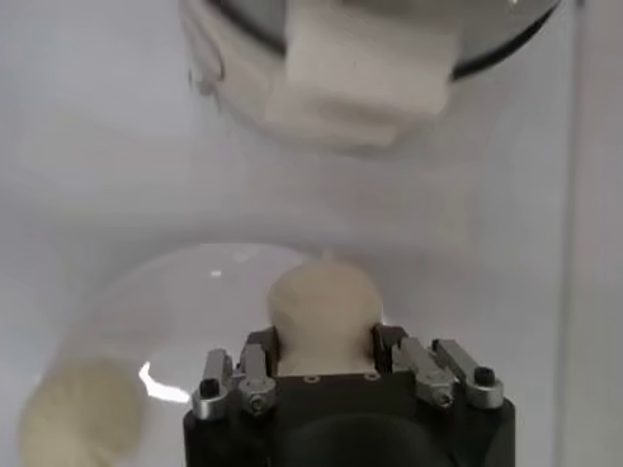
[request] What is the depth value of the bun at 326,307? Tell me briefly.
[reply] About 21.8 cm.
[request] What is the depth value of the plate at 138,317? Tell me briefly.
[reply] About 34.7 cm.
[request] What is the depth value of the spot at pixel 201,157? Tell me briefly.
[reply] About 38.1 cm.
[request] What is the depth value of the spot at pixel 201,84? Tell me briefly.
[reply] About 38.9 cm.
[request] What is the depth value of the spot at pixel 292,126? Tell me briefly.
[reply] About 28.2 cm.
